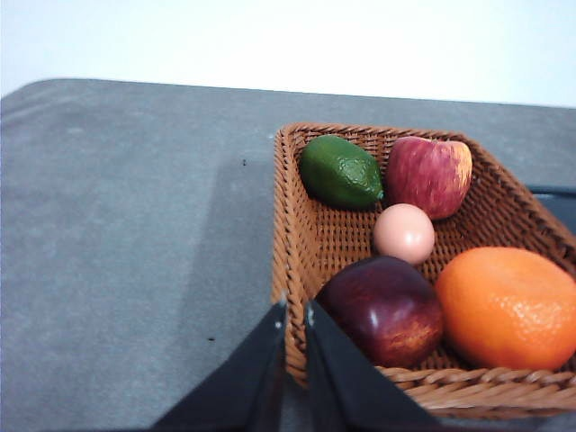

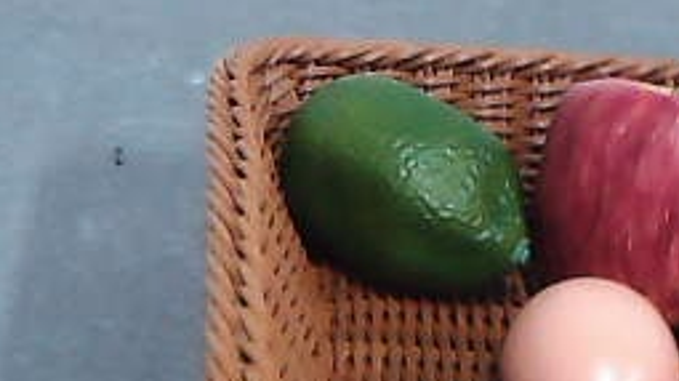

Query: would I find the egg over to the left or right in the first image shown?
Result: right
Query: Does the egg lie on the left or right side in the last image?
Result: right
